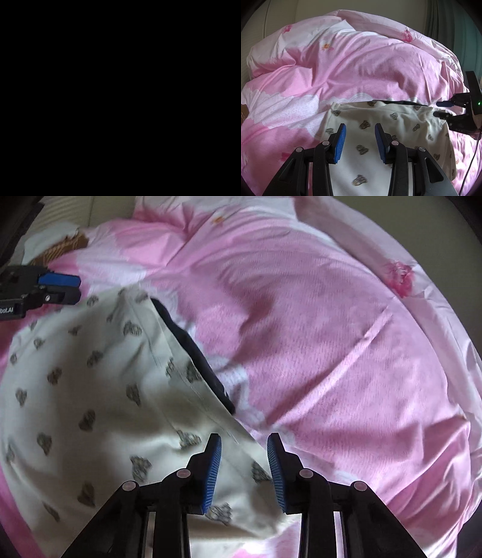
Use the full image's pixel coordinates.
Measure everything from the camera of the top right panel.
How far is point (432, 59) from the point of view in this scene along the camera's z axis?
28.9 cm

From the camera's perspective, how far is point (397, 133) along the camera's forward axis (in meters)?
0.165

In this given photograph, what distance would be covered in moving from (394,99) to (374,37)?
0.250m

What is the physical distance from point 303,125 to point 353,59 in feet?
0.817

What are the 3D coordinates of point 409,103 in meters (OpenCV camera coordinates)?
(0.120, 0.002, 0.204)

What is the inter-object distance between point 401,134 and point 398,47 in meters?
0.295

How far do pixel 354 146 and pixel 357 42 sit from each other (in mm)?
314

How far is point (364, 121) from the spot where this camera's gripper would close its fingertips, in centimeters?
5.0

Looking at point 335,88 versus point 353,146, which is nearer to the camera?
point 353,146

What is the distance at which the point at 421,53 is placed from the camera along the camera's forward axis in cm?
28.1

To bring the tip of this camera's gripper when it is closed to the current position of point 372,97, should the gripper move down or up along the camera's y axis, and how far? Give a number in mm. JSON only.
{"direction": "up", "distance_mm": 48}

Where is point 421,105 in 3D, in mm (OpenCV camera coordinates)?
(161, 7, 205)

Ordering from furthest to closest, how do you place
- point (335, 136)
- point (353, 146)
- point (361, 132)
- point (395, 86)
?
point (395, 86), point (361, 132), point (353, 146), point (335, 136)

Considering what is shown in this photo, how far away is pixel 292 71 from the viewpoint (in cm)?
25.7

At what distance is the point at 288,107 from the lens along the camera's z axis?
0.184 m

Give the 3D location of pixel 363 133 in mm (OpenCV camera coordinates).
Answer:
(6, 60, 169)

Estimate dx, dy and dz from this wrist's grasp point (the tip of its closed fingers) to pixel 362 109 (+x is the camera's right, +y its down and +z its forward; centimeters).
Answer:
(0.4, -2.1, 5.6)

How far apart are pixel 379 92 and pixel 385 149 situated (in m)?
0.184

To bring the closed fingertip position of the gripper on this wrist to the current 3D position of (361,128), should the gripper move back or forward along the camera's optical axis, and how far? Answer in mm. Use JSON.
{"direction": "forward", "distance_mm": 46}

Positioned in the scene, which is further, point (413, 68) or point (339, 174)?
point (413, 68)

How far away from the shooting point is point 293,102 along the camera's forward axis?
0.658ft

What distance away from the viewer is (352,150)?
0.472ft

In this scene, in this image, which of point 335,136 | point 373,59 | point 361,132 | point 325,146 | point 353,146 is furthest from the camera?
point 373,59

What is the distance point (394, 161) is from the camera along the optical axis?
0.056m

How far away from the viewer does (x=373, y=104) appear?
191 mm

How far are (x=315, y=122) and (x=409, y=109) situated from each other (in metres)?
0.209
